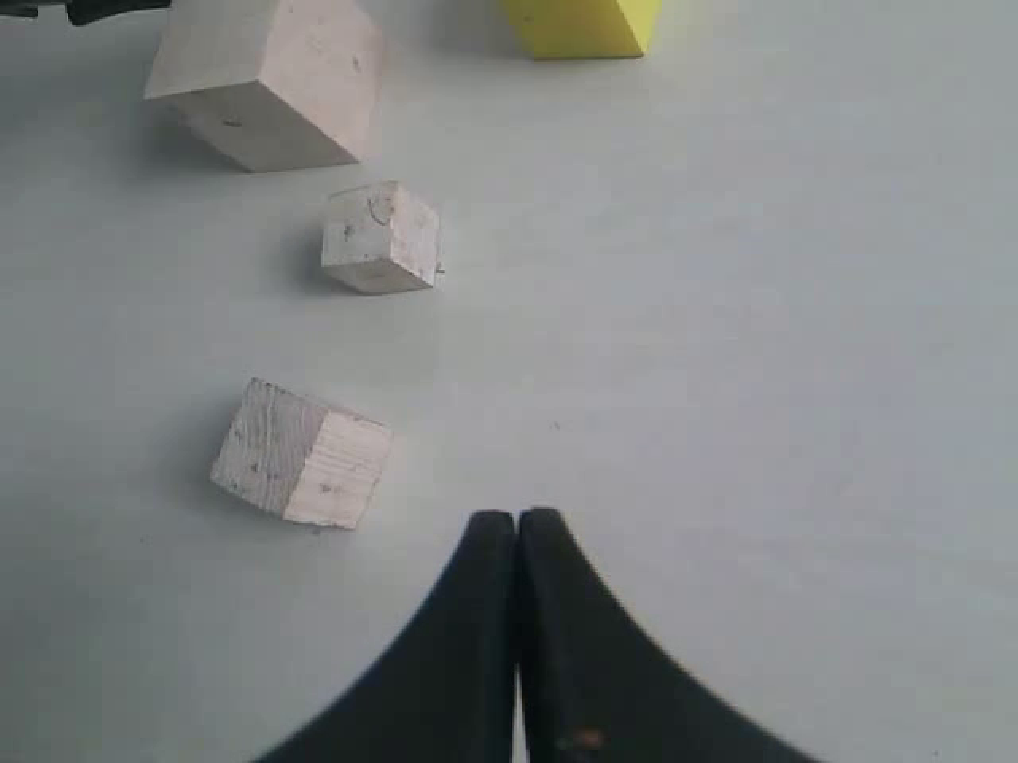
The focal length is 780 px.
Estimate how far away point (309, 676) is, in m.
0.354
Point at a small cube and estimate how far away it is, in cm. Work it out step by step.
Location: (303, 460)
Edges: (230, 429), (372, 488)
Span in the image = sqrt((372 - 230)^2 + (488 - 429)^2) = 154 px
Real span ≈ 6.8 cm
Depth = focal length * real span / span in the image = 780 * 6.8 / 154 = 34.4 cm
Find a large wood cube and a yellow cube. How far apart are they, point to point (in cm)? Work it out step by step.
Large wood cube: at (271, 78), depth ≈ 36.1 cm
Yellow cube: at (557, 27), depth ≈ 35.8 cm
Gap across the image ≈ 13.3 cm
Depth gap = 36.1 - 35.8 = 0.3 cm
Distance = sqrt(gap across the image^2 + depth gap^2) = sqrt(13.3^2 + 0.3^2) = 13.3 cm
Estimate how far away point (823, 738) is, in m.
0.257
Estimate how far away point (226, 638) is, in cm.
38.1
